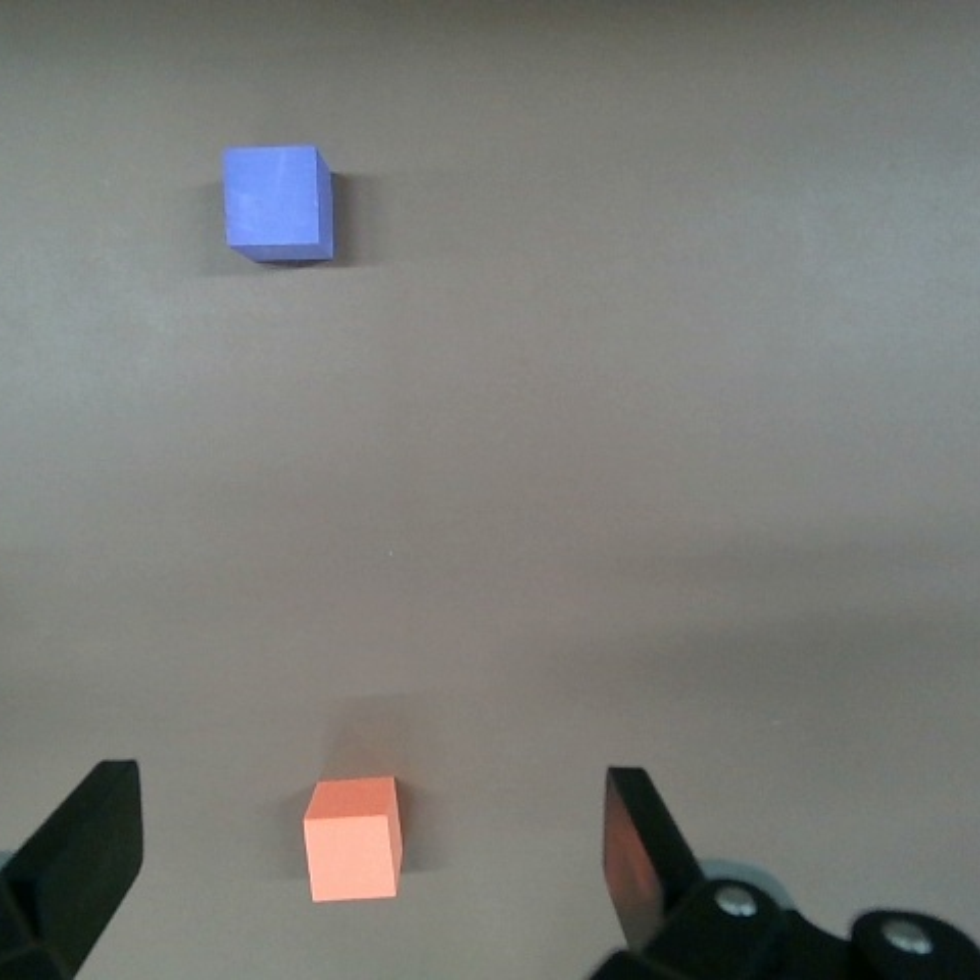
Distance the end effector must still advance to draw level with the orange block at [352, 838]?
Around 363 mm.
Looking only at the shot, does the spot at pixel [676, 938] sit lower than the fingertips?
Yes.
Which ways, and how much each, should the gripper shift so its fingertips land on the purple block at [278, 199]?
Left by 82 mm, up by 204 mm, forward by 357 mm.
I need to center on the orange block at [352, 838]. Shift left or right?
Left.
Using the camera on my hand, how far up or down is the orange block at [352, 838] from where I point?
Down by 225 mm.
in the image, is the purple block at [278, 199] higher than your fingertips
Yes.
